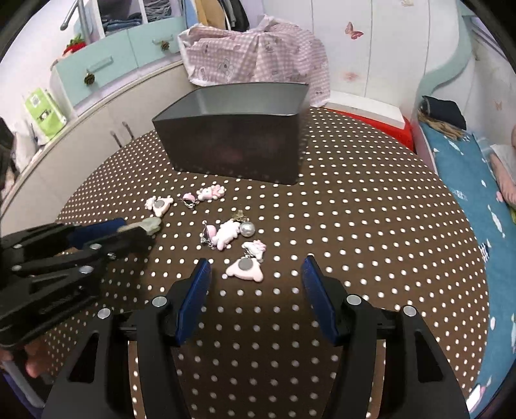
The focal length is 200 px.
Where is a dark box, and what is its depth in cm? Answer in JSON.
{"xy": [242, 130], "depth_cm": 14.7}
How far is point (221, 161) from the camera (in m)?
0.183
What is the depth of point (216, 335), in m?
0.108
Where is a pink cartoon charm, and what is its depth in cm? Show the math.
Location: (228, 231)
Opposite edges: (214, 245), (237, 222)
Span in pixels = √((237 - 214)² + (245 - 222)²) = 33 px
True span ≈ 2.5 cm
Distance from the camera = focal length · true span / span in pixels = 200 · 2.5 / 33 = 15.2 cm
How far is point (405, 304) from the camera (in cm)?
9.8
